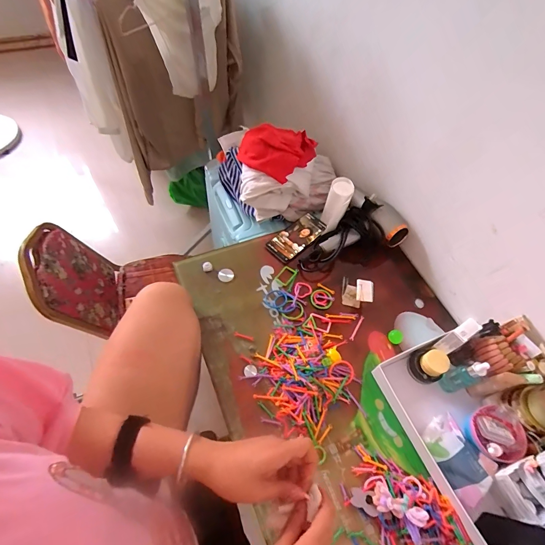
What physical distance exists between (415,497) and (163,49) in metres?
1.049

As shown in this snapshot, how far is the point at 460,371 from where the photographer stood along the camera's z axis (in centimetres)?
59.5

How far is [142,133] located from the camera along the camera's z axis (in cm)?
108.1

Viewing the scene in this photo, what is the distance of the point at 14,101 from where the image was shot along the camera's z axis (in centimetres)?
172.7

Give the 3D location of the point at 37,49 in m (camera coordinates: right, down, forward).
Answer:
(-1.286, -1.224, 1.808)

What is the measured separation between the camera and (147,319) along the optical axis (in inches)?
22.23

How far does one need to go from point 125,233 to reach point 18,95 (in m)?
0.870

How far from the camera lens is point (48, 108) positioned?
1.626 meters

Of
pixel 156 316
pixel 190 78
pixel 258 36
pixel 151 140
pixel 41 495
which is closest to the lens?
pixel 41 495

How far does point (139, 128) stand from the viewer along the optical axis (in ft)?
3.468

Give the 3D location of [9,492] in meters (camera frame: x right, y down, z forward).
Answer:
(-0.155, 0.129, 0.194)

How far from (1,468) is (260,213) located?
27.51 inches

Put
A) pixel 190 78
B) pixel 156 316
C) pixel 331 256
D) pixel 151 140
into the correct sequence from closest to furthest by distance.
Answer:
pixel 156 316, pixel 331 256, pixel 190 78, pixel 151 140

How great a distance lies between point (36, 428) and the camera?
29.8 cm

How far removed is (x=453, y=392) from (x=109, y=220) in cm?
175.8

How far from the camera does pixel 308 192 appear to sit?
83.2 centimetres

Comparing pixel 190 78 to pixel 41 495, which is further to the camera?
pixel 190 78

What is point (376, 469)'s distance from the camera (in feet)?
1.816

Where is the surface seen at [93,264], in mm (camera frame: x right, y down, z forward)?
(-546, -24, 1008)

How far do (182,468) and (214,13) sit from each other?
3.326ft

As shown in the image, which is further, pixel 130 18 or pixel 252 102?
pixel 252 102

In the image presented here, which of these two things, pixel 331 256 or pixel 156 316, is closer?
pixel 156 316

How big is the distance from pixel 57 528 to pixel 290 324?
1.691 feet
